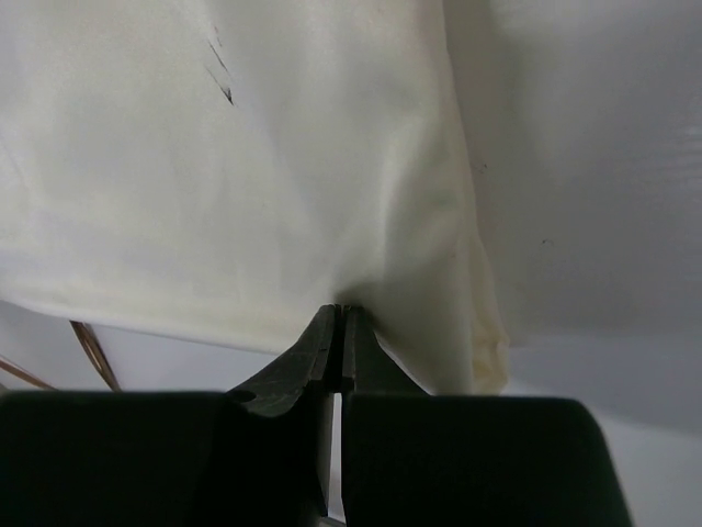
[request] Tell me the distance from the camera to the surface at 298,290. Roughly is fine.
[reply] 159 millimetres
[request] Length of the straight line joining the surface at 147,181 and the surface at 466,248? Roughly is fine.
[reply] 127 millimetres
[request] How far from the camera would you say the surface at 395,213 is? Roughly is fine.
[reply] 118 millimetres
